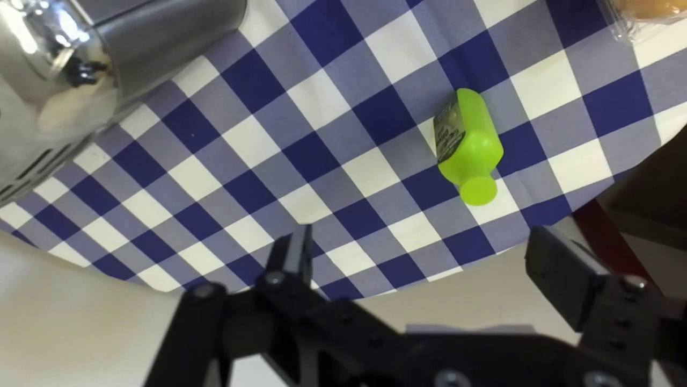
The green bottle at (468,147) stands 121 mm high.
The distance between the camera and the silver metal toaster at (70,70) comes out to 162 mm.
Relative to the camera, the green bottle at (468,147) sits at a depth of 260 mm.
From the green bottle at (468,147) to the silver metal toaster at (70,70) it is 219 mm.
